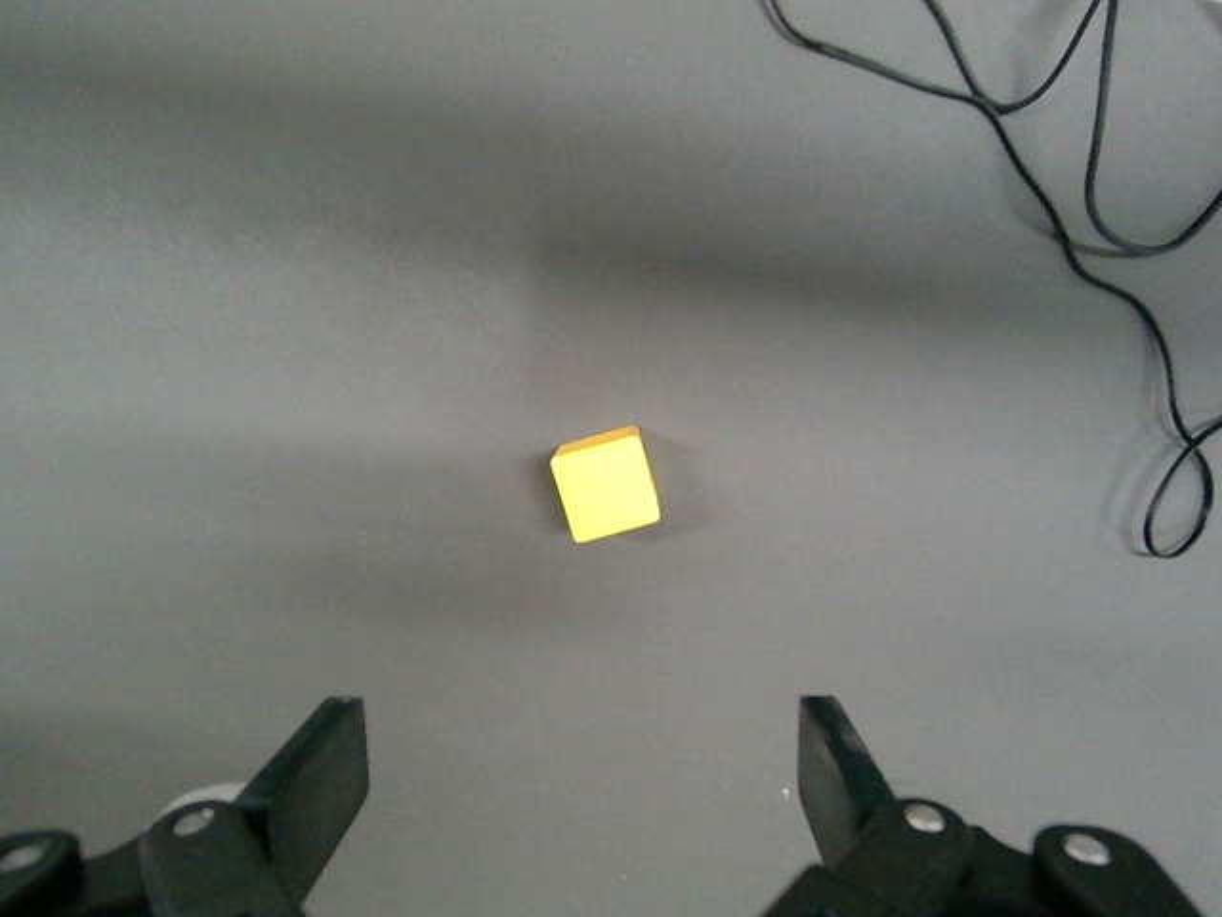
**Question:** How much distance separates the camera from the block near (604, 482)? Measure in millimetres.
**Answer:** 404 mm

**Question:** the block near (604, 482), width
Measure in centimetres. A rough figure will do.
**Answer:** 5 cm

